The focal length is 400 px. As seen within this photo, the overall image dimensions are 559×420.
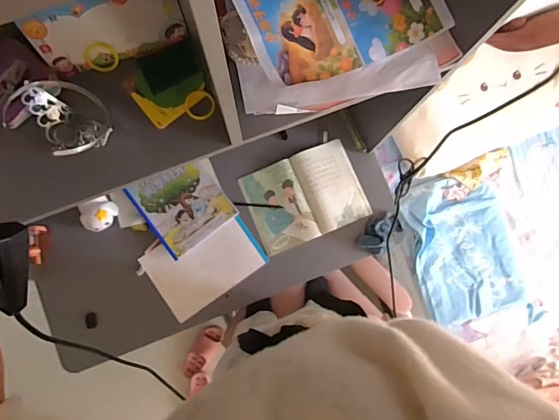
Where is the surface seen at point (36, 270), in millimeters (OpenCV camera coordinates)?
(-642, 160, 1054)

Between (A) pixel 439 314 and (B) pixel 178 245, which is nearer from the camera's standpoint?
(B) pixel 178 245

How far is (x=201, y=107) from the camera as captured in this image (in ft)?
1.94

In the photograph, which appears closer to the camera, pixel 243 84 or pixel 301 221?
pixel 243 84

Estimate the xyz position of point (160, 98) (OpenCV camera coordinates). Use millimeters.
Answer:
(-175, -164, 587)

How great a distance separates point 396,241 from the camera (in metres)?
1.14

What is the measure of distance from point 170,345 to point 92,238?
82.0 cm

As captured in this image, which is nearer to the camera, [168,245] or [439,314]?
[168,245]

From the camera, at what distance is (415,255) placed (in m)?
1.35

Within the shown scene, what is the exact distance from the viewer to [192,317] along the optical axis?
3.551 ft

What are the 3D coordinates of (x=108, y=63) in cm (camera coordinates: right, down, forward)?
(-25.2, -21.6, 58.8)

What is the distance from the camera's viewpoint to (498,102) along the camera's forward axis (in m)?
1.35

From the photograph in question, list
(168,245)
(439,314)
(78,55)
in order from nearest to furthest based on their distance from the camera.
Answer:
1. (78,55)
2. (168,245)
3. (439,314)

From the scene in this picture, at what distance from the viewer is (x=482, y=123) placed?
1.43 meters

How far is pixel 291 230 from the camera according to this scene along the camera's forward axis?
1098 millimetres

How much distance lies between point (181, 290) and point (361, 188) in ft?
1.87

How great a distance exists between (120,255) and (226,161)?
15.09 inches

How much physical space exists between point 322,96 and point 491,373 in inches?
16.25

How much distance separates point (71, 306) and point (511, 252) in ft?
4.77

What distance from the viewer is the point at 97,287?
106.6 centimetres

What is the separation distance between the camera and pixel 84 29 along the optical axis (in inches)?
21.27

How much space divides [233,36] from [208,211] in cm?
57.8

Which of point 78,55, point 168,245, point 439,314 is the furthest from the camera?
point 439,314
